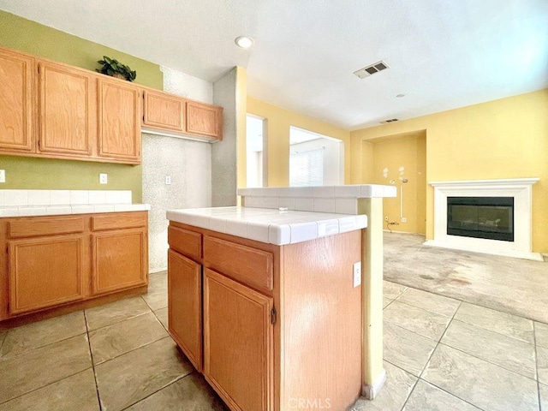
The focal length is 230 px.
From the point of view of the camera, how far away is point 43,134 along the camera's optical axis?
2.02 m

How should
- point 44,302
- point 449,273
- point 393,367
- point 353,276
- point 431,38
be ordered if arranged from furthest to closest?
point 449,273
point 431,38
point 44,302
point 393,367
point 353,276

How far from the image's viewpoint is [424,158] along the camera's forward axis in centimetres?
550

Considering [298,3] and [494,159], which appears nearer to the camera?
[298,3]

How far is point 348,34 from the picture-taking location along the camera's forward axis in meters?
2.41

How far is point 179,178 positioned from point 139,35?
1568 mm

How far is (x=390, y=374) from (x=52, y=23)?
3.94 meters

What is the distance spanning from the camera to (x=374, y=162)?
21.2 feet

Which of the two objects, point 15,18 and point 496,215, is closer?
point 15,18

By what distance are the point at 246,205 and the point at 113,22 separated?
6.97 feet

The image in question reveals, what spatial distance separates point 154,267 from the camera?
3.00m

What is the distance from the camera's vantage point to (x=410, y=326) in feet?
5.90

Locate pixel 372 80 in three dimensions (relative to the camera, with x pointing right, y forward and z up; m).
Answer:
(1.46, 3.45, 1.84)

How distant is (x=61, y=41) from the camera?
229 centimetres

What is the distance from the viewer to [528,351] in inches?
58.7

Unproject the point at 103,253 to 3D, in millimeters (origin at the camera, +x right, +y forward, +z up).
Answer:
(-1566, 2135, -436)

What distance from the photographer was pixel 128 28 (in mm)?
2256

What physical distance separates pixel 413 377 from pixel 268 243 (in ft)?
4.10

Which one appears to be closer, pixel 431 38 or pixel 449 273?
pixel 431 38

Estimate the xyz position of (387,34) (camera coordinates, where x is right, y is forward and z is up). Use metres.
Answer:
(1.18, 2.43, 1.78)

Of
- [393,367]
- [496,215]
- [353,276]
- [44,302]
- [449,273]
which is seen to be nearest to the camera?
[353,276]

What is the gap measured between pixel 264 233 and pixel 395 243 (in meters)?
4.72

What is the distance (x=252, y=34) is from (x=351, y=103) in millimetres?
2560
